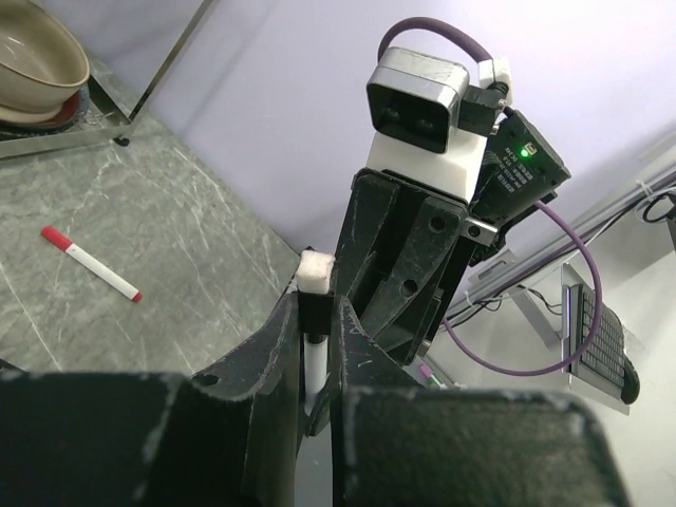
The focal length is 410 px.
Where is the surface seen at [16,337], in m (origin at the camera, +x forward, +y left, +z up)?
(0.364, 0.285, -0.072)

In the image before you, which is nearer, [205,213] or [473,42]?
[473,42]

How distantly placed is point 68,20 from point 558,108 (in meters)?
0.896

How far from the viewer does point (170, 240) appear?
0.586 meters

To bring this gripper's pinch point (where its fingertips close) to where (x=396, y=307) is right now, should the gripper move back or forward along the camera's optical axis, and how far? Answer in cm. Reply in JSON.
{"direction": "forward", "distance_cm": 4.7}

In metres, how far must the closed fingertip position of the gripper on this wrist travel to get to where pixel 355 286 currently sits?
0.056

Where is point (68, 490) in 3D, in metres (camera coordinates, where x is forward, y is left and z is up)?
(0.030, 0.020, -0.017)

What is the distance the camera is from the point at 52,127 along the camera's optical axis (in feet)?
1.586

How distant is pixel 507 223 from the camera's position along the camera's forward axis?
11.43 inches

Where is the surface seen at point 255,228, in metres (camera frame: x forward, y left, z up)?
(0.770, 0.151, 0.051)

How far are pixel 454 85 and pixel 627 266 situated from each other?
0.907 metres

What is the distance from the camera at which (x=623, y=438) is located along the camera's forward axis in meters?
1.082

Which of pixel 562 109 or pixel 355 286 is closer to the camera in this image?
pixel 355 286

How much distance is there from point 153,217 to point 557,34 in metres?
0.681

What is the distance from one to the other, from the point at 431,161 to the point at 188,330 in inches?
15.85

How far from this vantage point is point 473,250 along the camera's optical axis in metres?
0.218

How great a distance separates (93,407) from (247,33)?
0.808 meters

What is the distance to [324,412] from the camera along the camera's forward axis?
0.592 ft

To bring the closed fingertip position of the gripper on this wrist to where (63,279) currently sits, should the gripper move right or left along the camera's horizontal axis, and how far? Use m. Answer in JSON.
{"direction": "left", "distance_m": 0.280}

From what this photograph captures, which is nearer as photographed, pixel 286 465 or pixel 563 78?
pixel 286 465

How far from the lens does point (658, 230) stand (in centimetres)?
83.0

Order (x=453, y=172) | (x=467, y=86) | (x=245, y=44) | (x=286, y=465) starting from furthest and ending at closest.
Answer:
(x=245, y=44)
(x=453, y=172)
(x=467, y=86)
(x=286, y=465)

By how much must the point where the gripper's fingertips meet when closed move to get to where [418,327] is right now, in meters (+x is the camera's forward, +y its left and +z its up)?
(0.075, -0.051, -0.021)

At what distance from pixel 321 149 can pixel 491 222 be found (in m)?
0.563

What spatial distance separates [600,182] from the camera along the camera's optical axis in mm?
729

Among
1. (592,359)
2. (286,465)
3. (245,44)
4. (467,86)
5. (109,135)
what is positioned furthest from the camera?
(245,44)

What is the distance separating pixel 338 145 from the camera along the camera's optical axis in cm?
77.7
